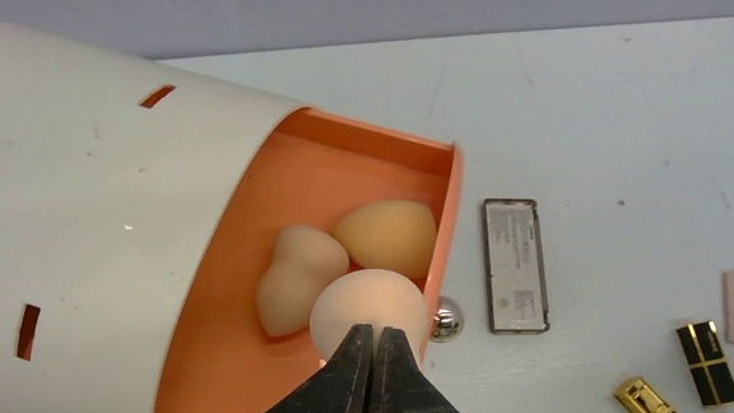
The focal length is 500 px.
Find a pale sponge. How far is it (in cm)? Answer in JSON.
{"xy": [371, 306], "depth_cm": 15.6}
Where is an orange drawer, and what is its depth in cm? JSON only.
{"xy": [440, 245], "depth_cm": 20.2}
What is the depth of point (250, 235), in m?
0.27
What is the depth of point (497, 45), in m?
0.54
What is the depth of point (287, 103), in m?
0.25
